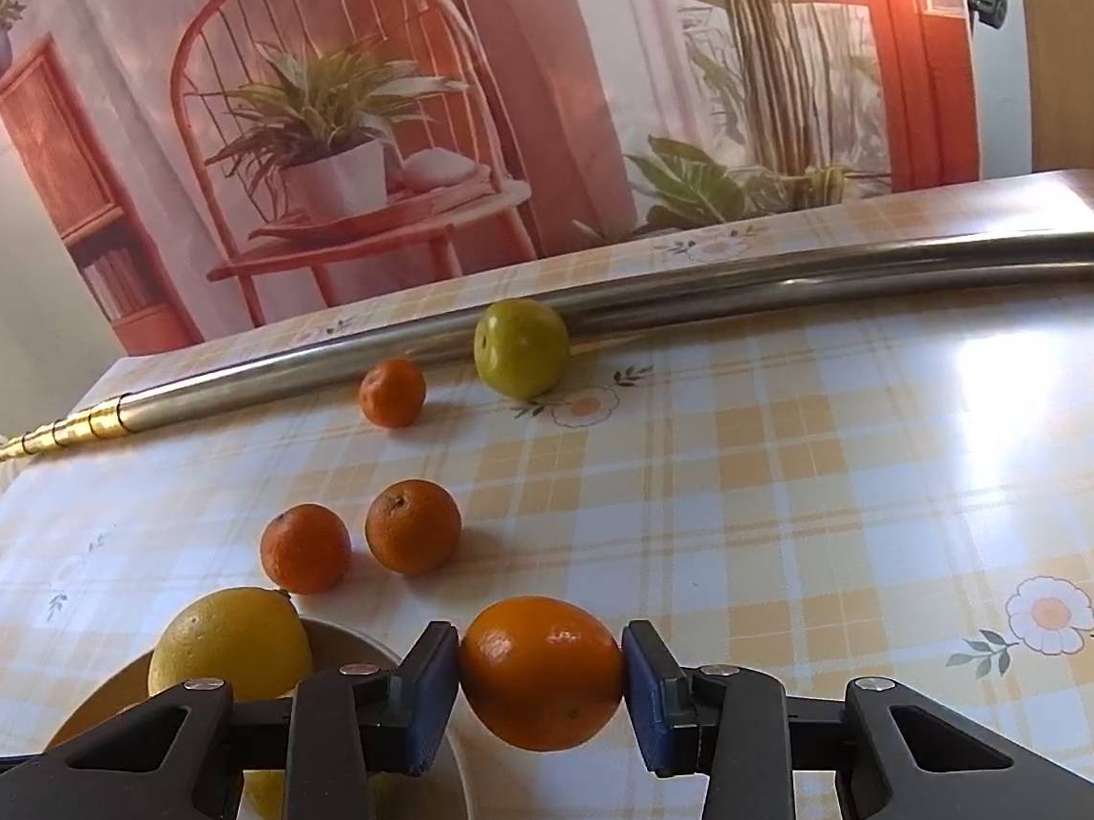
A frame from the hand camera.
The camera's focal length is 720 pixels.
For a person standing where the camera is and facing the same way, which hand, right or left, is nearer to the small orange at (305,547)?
Left
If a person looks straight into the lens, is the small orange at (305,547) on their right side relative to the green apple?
Yes
